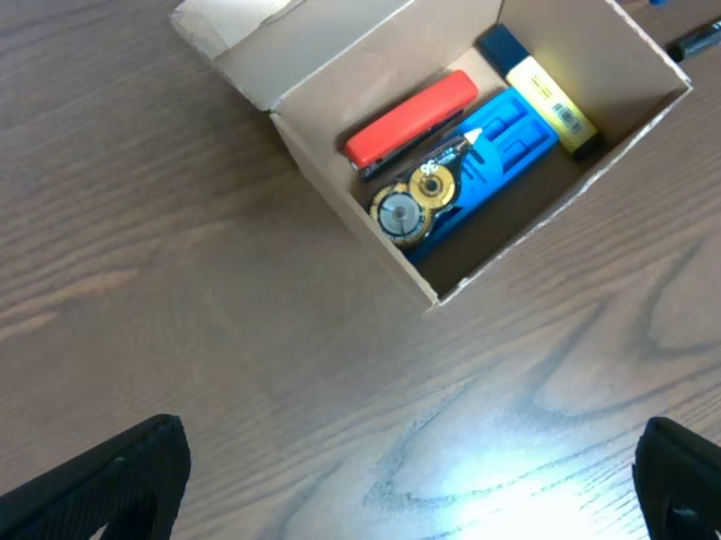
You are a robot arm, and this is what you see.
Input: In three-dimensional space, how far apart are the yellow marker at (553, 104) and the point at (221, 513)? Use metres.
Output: Approximately 0.365 metres.
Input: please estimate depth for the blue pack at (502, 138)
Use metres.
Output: Approximately 0.329 metres.
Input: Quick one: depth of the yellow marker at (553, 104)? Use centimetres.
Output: Approximately 34.0 centimetres.
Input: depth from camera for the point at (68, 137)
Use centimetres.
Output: Approximately 37.8 centimetres.
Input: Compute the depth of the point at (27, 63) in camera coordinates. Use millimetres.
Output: Approximately 389 millimetres.
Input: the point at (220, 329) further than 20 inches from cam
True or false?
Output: False.
